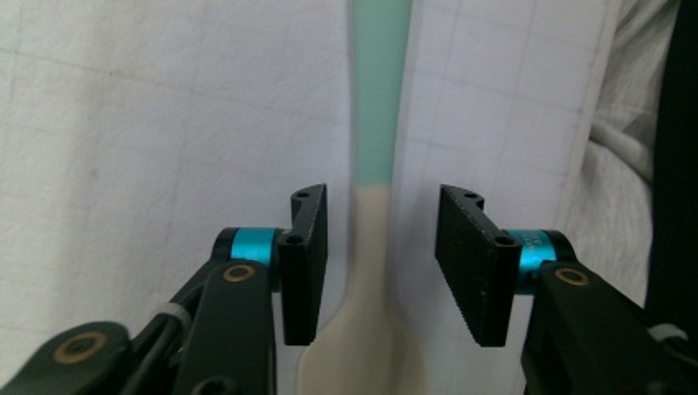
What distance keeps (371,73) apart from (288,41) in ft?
0.09

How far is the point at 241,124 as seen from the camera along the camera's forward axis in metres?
0.11

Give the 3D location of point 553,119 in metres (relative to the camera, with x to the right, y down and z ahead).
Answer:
(0.067, -0.025, 0.115)

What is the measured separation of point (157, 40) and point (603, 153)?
19.1cm

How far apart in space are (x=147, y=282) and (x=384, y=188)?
78 millimetres

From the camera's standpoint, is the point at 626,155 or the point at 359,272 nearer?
the point at 359,272

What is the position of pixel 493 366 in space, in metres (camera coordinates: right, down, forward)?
(0.049, 0.058, 0.121)

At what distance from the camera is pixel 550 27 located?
0.11 m

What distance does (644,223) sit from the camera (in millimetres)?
166

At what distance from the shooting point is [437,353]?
119 mm

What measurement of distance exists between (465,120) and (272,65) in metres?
0.06

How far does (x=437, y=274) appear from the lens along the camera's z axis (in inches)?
4.59

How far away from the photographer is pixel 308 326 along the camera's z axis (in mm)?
76

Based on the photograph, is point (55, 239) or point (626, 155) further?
point (626, 155)

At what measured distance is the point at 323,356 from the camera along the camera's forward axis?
115 mm

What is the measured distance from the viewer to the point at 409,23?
108mm
